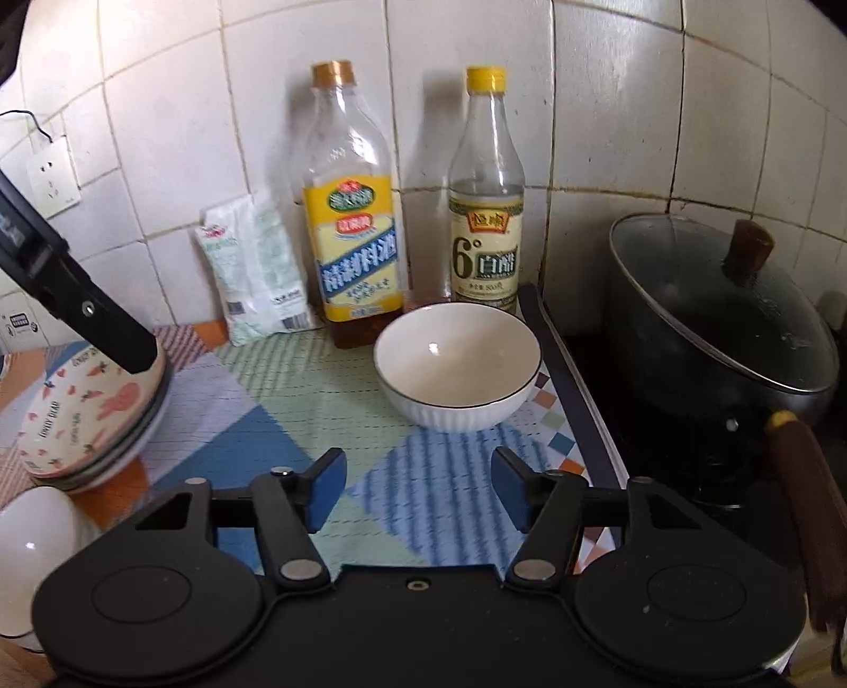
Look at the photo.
Point to the white ribbed bowl.
=> 457,364
Locate a white vinegar bottle with one point.
=> 485,211
Is a lidded black pot in the frame?
=> Yes.
Where in the image do you see the yellow-labelled cooking wine bottle, and how far from the camera (in meters)?
=> 351,223, 0.30 meters
